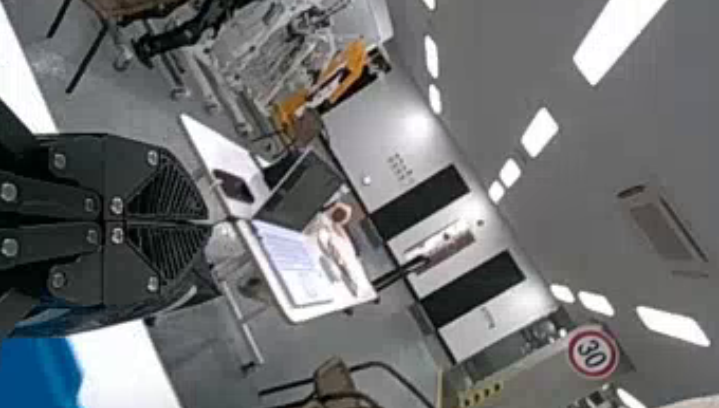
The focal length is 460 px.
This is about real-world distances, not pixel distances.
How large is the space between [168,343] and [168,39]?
225.8 cm

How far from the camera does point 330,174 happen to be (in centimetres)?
131.9

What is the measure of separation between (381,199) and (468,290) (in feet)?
8.206

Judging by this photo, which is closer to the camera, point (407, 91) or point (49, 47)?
point (49, 47)

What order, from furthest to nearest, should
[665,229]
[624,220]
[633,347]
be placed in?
1. [633,347]
2. [624,220]
3. [665,229]

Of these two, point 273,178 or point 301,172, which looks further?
point 273,178

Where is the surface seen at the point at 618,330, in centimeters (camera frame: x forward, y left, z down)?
(650.2, -368.4, 180.9)

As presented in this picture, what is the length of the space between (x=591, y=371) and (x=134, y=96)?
14.636 ft

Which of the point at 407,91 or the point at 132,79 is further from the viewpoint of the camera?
the point at 407,91

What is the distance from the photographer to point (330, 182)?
4.455 feet

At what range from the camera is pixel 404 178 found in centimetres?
849.1

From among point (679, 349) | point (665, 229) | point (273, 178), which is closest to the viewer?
point (273, 178)

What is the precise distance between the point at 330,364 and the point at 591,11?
9.267 ft

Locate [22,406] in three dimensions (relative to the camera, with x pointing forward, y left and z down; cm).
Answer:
(25.7, 19.6, 11.8)

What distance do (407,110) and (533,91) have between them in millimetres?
3934

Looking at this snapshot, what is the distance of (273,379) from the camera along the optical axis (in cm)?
232.4

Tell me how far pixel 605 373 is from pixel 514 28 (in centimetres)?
331.3

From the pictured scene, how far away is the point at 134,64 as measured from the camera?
10.221 ft

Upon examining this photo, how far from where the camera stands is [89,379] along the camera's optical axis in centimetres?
36.9

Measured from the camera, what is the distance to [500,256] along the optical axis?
29.196ft

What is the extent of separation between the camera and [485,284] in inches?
351.75

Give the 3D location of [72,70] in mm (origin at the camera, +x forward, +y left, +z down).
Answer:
(2350, 1481, -689)

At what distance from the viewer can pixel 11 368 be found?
0.263 meters
